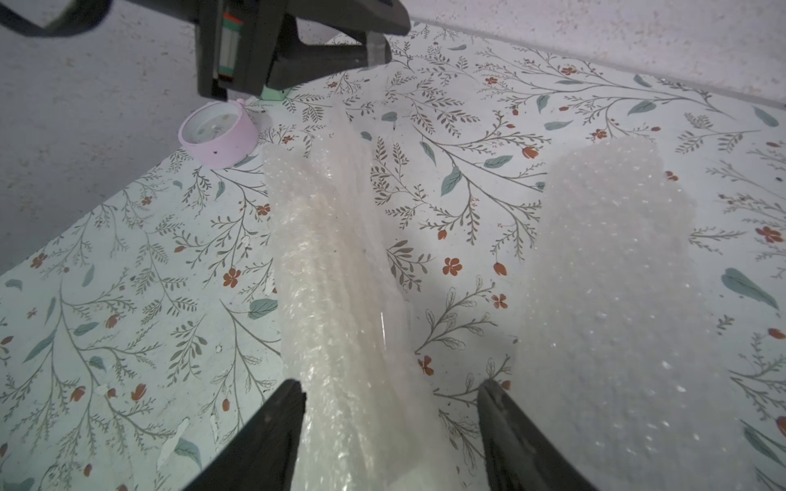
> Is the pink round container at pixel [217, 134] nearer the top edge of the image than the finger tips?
Yes.
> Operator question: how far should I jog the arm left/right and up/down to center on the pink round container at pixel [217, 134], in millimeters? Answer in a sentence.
Lining the jaws up with the pink round container requires a translation of 221 millimetres left and 45 millimetres up.
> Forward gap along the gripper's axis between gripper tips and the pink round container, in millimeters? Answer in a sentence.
Measured along the approach axis, the fingertips are short of the pink round container by 303 millimetres.
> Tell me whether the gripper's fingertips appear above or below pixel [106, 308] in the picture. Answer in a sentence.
In the picture, the gripper's fingertips are below pixel [106, 308].
